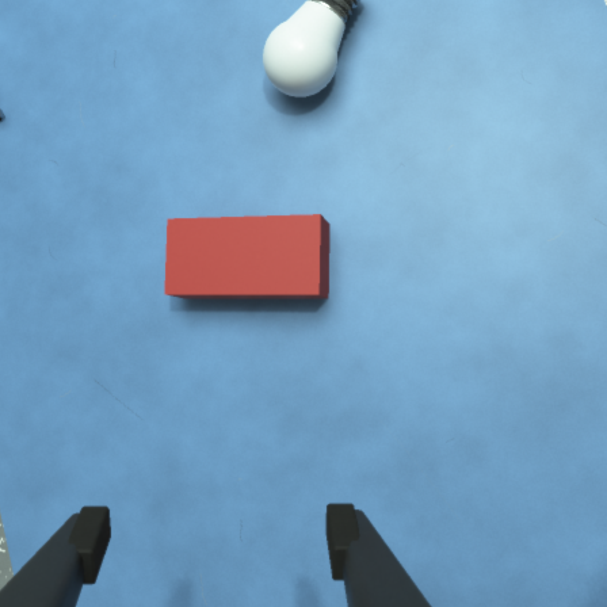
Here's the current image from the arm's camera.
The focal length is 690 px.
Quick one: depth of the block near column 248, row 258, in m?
approx. 0.378 m
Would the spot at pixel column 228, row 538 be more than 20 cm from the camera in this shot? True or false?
true
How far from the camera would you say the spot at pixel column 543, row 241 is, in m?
approx. 0.372 m
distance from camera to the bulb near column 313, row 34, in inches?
approx. 14.5 in
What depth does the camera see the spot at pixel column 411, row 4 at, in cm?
approx. 39.8 cm
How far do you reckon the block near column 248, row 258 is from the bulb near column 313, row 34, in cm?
approx. 12.4 cm
